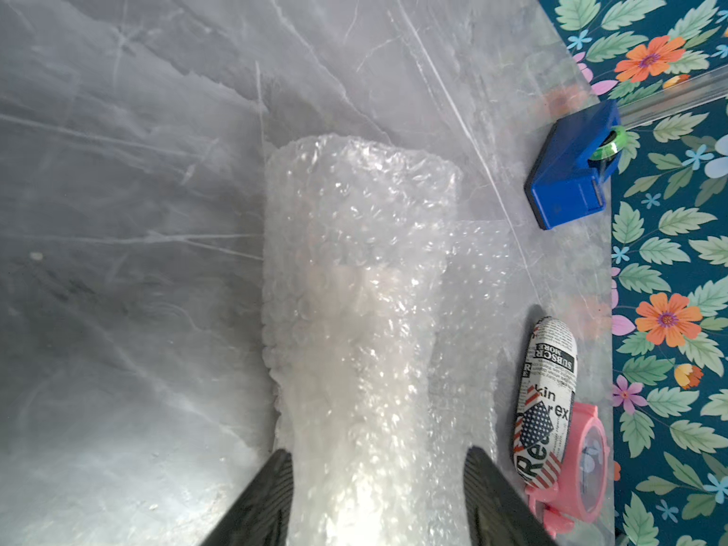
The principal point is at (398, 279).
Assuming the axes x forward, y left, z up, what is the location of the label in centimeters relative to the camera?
(31.9, -16.6, -7.9)
